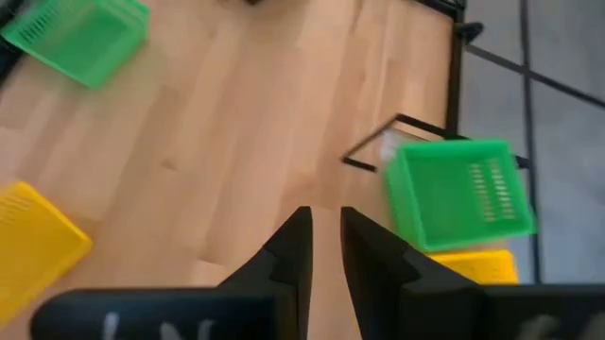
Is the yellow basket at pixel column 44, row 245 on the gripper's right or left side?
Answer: Left.
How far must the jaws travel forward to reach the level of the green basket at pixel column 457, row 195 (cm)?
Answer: 25.8 cm.
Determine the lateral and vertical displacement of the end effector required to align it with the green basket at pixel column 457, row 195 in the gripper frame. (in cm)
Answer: 18.8 cm to the right / 11.1 cm down.
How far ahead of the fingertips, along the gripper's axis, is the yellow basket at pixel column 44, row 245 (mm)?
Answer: 230 mm.
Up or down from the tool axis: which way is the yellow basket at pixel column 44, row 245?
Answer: Down.
